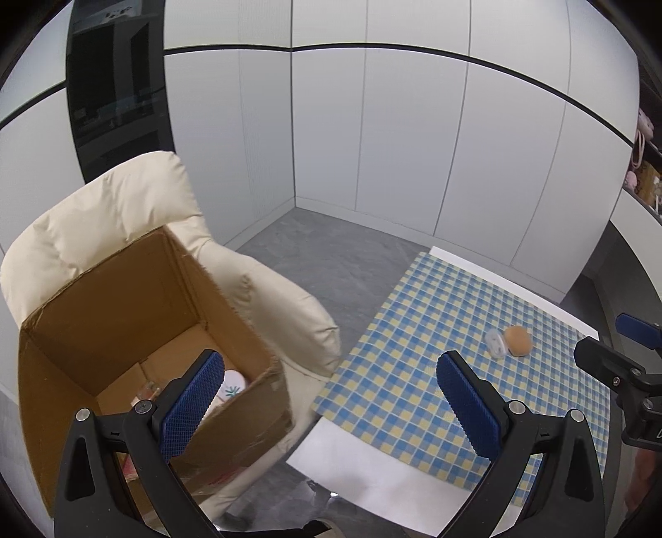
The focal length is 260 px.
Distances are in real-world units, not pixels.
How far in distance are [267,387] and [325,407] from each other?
16.3 centimetres

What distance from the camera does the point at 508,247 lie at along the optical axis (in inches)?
42.48

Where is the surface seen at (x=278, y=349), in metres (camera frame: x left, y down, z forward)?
(0.086, 0.117, 0.410)

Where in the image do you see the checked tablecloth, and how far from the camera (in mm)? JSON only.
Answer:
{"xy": [447, 331], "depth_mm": 402}

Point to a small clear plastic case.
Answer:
(497,344)

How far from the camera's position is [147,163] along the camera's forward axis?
0.390 metres

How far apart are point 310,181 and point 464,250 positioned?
0.989 m

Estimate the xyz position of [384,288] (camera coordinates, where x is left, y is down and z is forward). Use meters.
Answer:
(-0.248, 0.037, 1.127)

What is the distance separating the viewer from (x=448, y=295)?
18.25 inches

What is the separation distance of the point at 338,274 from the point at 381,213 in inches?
18.58

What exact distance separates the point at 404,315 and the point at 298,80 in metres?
1.346

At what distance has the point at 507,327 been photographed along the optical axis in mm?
402

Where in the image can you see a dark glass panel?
(112, 83)

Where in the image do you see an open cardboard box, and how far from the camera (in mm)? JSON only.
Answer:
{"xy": [124, 315], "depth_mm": 300}

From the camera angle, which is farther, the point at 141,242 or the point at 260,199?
the point at 260,199

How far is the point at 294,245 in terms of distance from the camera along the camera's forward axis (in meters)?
1.340

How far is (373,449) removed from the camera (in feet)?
0.878

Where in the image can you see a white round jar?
(234,387)

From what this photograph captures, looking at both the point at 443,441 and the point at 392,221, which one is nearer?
the point at 443,441

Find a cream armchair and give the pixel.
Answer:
[95, 215]

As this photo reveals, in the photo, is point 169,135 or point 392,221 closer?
point 169,135

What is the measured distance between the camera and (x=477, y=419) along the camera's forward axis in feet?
0.219

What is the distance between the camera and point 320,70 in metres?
0.978
